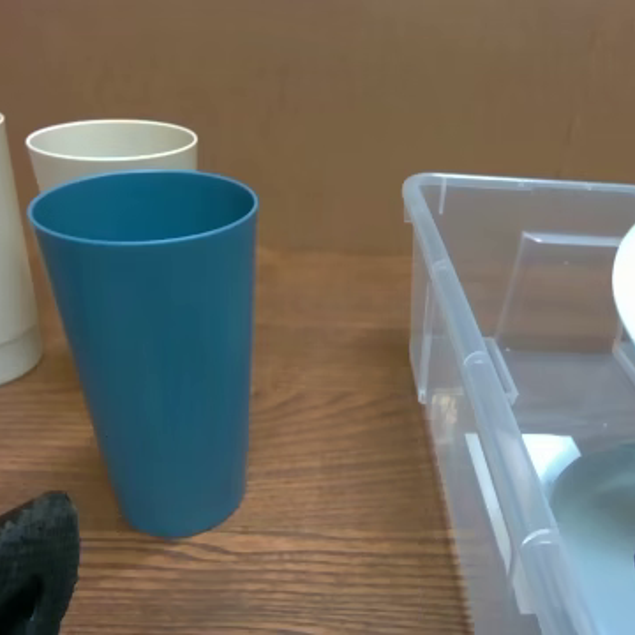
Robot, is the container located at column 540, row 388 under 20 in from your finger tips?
yes

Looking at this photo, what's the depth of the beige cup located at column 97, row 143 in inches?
Looks like 13.3 in.

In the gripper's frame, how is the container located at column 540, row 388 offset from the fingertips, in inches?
Move the gripper 5.2 in right, 6.3 in down and 11.3 in forward.

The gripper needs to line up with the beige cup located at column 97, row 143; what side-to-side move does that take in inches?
From here, 6.2 in left.

